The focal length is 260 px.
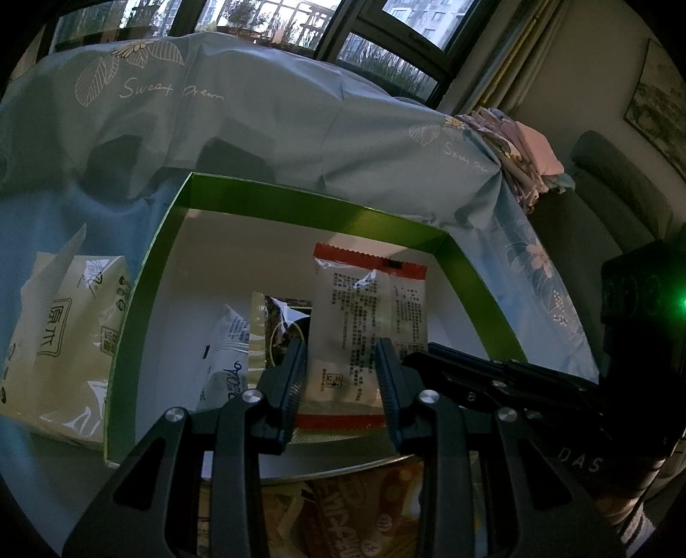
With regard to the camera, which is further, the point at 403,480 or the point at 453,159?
the point at 453,159

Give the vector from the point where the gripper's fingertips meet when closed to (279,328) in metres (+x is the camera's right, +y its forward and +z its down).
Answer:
(-0.035, 0.008, -0.009)

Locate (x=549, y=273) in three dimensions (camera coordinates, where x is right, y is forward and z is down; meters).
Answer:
(0.504, 0.501, -0.019)

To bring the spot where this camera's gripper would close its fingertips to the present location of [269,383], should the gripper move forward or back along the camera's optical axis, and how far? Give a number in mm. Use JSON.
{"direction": "back", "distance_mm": 45}

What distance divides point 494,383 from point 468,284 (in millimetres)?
165

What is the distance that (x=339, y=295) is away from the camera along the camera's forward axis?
0.13 meters

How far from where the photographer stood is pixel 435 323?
0.833ft

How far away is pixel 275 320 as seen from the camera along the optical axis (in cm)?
14.2

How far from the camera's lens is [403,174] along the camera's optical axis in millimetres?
431

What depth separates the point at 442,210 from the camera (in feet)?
1.62

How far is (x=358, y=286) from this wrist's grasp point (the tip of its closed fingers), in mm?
33

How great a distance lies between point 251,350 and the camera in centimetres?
12.6

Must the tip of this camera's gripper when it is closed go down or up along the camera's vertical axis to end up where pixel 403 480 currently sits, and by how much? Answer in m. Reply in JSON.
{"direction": "down", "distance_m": 0.064}

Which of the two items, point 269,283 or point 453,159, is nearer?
point 269,283

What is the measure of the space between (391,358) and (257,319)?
0.08 m

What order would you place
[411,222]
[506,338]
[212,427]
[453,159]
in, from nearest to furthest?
[212,427], [506,338], [411,222], [453,159]

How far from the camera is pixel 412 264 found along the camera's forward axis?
0.503 ft

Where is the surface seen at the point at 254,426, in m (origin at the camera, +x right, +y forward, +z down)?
(-0.027, 0.068, 0.044)

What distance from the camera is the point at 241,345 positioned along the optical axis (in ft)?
0.44

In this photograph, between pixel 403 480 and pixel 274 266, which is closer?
pixel 403 480

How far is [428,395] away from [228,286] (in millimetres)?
164

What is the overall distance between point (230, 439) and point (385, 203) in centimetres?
40.4

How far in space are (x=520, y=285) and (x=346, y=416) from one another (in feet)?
1.69

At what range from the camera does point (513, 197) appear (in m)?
0.56

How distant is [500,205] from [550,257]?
0.26 meters

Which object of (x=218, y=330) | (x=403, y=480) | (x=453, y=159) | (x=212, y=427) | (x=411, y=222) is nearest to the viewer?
(x=212, y=427)

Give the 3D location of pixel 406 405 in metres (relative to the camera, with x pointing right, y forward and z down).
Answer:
(0.019, 0.074, 0.039)
